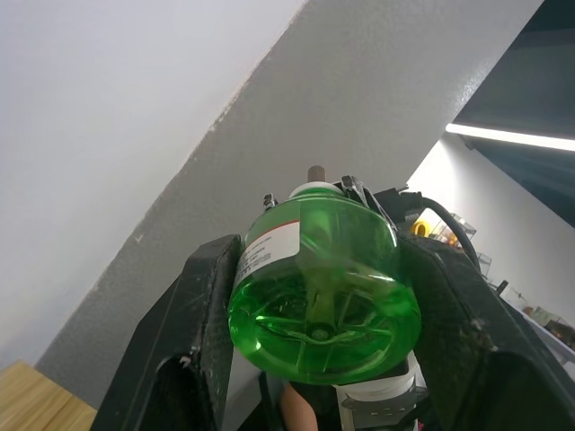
Estimate the real-world distance between the spot at pixel [252, 146] and the spot at pixel [403, 145].
[A] 32 cm [B] 16 cm
Answer: A
Estimate the real-world distance between the spot at pixel [177, 162] and the spot at pixel [219, 331].
[A] 61 cm [B] 29 cm
Answer: A
Estimate the real-world distance between the spot at pixel [219, 406] and the spot at pixel [407, 248].
[A] 5 cm [B] 8 cm
Answer: A
How much more depth does the spot at pixel [177, 162] have than the spot at pixel [219, 406]?
[A] 30 cm [B] 57 cm [C] 109 cm [D] 206 cm
Answer: B
Report the depth difference of the spot at pixel [403, 145] with respect to the spot at pixel [219, 331].
[A] 25 cm [B] 41 cm [C] 111 cm [D] 67 cm
Answer: D
From the camera, how far is the spot at pixel [407, 248]?
[A] 4 cm [B] 2 cm [C] 18 cm [D] 8 cm
Answer: D
How much distance separates the camera from the spot at pixel [252, 146]?
[A] 216 cm [B] 146 cm [C] 66 cm [D] 98 cm
Answer: C
